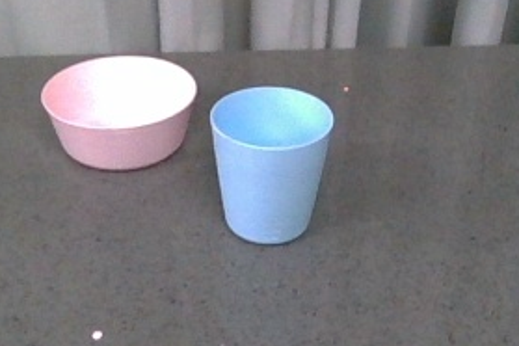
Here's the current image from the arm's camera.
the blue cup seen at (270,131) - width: 6.4 centimeters.
